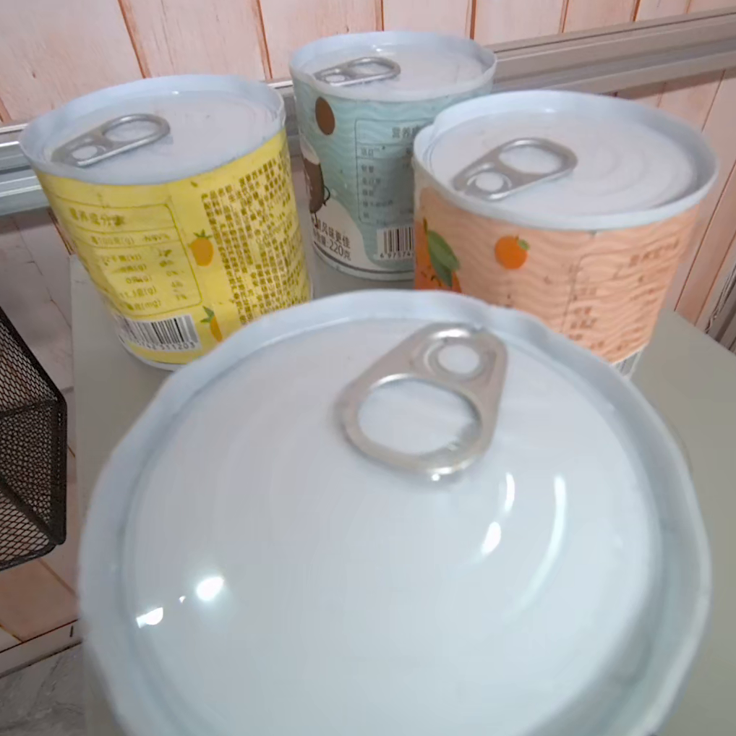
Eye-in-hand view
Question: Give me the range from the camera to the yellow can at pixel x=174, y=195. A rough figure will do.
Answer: Approximately 129 millimeters.

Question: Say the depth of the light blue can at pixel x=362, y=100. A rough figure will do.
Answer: Estimated at 156 millimeters.

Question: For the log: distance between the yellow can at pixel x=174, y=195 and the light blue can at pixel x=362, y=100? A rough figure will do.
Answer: That's roughly 69 millimeters.

